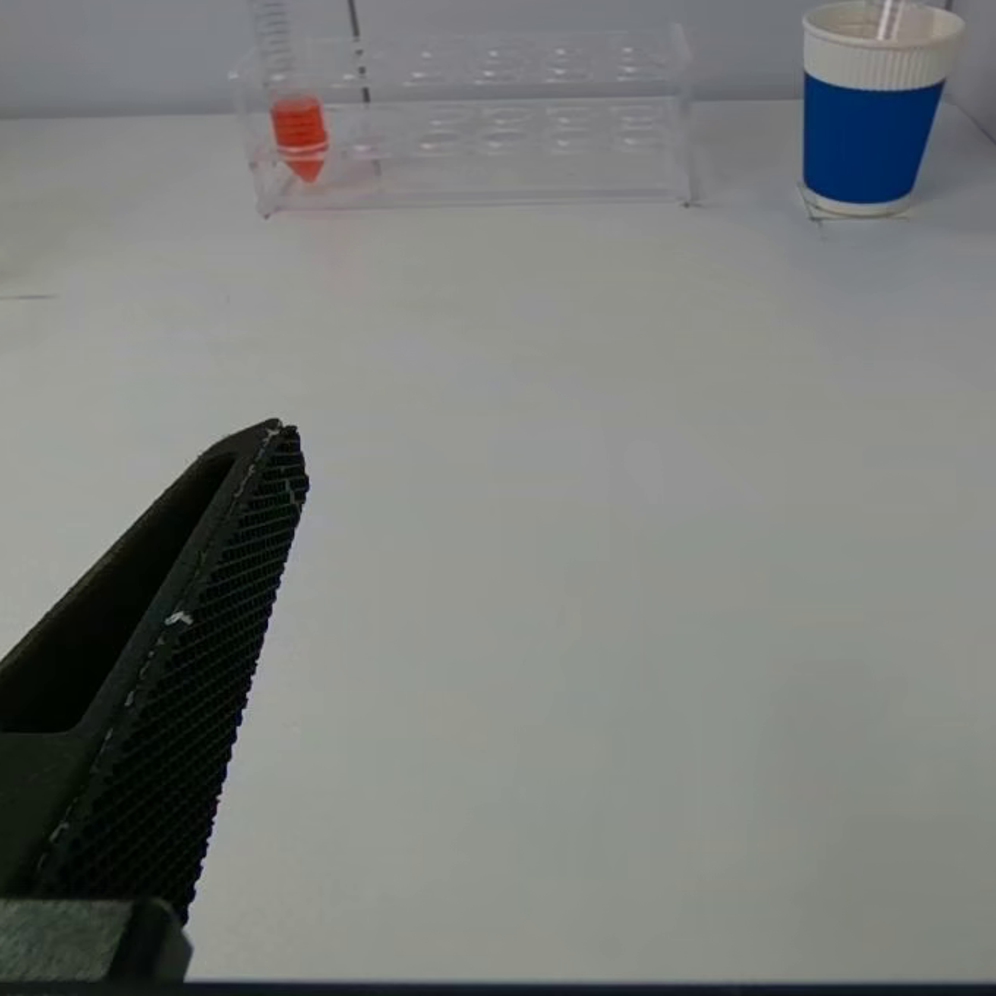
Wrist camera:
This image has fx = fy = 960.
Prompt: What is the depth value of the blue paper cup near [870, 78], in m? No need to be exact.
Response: 0.45

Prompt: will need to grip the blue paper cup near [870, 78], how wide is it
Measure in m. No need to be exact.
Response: 0.06

